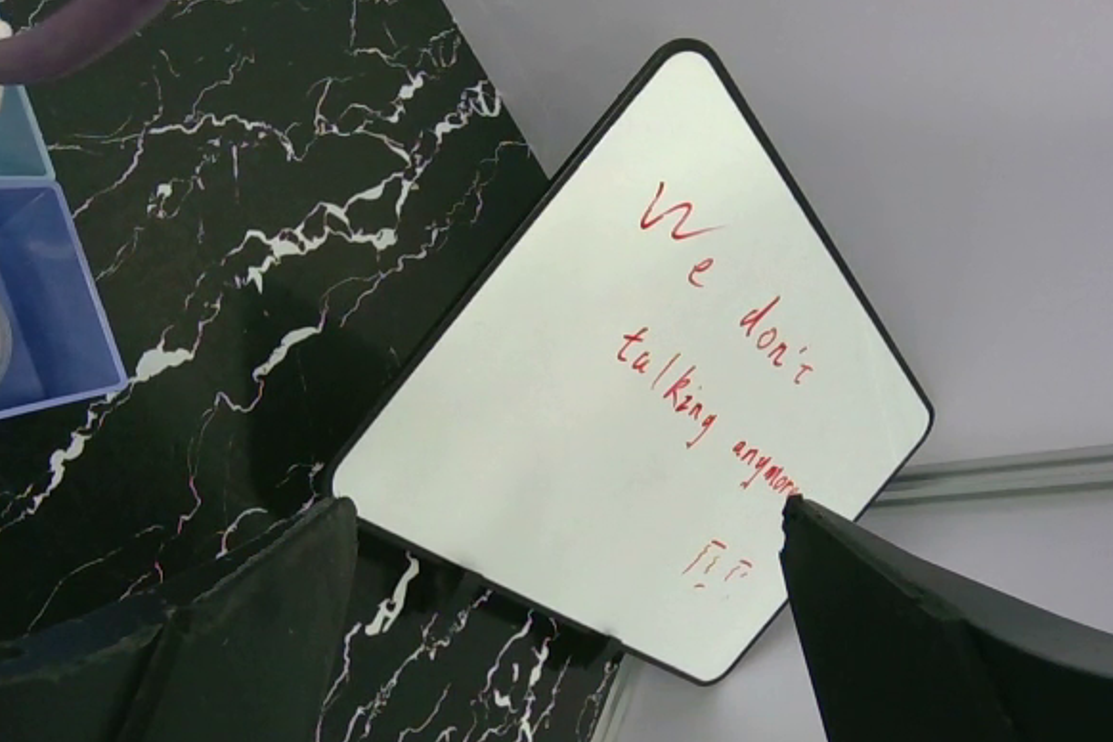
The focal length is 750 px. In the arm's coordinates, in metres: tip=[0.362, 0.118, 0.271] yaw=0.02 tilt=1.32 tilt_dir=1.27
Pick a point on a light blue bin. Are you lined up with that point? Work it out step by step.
Light blue bin: at (14, 234)
Going straight down, the gripper lands at: (79, 585)
Offset right in the image ≈ -0.057 m
Offset up in the image ≈ 0.121 m
Image right, in the arm's axes = (cos(yaw), sin(yaw)) = (cos(0.02), sin(0.02)) = (1.000, 0.020)
Image up, in the arm's axes = (-sin(yaw), cos(yaw)) = (-0.020, 1.000)
Move = offset right × image right + offset up × image up = -0.057 × (1.000, 0.020) + 0.121 × (-0.020, 1.000) = (-0.059, 0.120) m
Target = tip + move = (0.362, 0.118) + (-0.059, 0.120) = (0.303, 0.238) m
Length of the move = √((-0.059)² + 0.120²) = 0.134 m
Lined up (within 0.02 m)? 0.134 ≥ 0.02, so no
